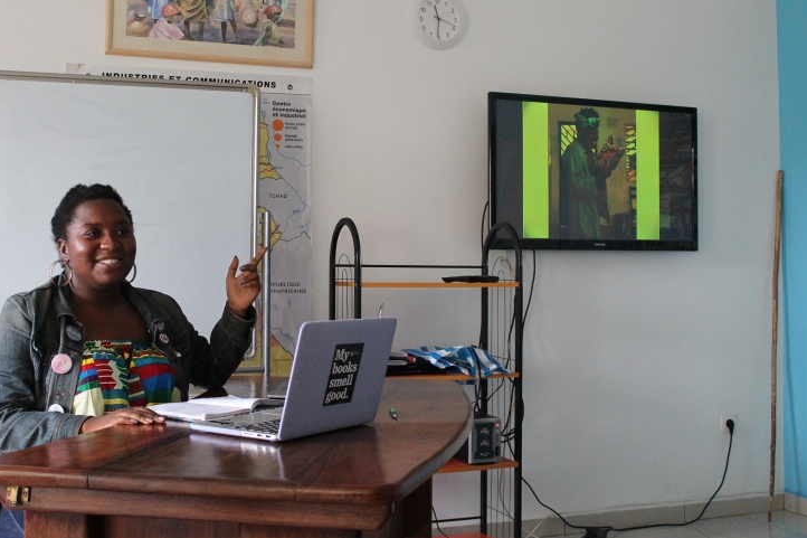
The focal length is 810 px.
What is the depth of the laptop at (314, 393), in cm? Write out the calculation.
Opposite edges: (190, 424), (376, 414)
Real size ≈ 29.2 cm
Size in pixels = √((376 - 190)² + (424 - 414)²) = 186 px
Distance = focal length × real size / size in pixels = 810 × 29.2 / 186 = 127.2 cm
